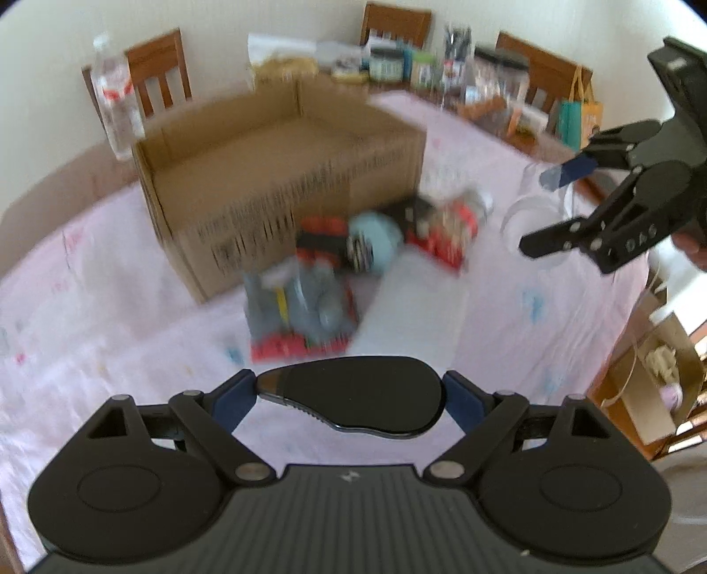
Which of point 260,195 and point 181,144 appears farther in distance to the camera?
point 181,144

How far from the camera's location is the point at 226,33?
918mm

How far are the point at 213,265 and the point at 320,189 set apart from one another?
0.099m

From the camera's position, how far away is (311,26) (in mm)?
1115

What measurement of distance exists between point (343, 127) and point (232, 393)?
0.365 m

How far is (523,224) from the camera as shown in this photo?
189mm

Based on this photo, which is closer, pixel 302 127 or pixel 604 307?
pixel 604 307

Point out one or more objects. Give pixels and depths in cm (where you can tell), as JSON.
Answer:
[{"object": "paper bag", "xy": [591, 121], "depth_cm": 71.8}, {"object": "jar", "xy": [526, 208], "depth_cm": 18.2}, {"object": "clear water bottle", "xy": [117, 97]}, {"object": "pink tablecloth", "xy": [111, 309], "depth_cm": 23.8}]

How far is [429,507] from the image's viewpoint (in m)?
0.048

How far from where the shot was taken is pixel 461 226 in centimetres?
25.1

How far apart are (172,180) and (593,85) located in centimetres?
123.3

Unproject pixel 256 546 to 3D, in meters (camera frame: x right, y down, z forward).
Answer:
(-0.014, 0.038, 0.038)

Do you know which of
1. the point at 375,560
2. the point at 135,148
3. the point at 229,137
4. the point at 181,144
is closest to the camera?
the point at 375,560

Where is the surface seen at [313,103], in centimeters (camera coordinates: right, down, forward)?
(-5.1, -26.8, 39.8)

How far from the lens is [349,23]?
1203 millimetres

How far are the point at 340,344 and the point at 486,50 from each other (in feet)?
1.524

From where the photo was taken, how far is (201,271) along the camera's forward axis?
22.1 centimetres

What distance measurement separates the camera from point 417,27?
1010 mm
